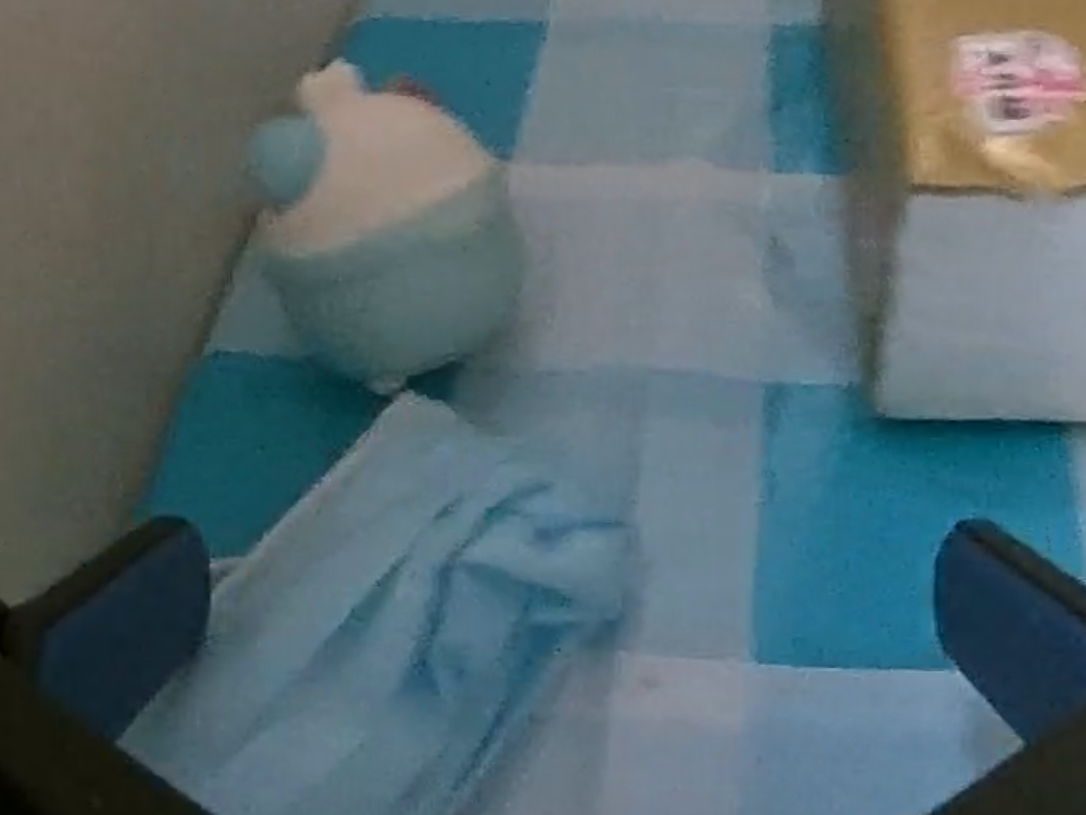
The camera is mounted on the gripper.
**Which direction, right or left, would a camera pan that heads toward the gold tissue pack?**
Right

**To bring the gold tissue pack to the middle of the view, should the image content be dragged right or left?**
Left

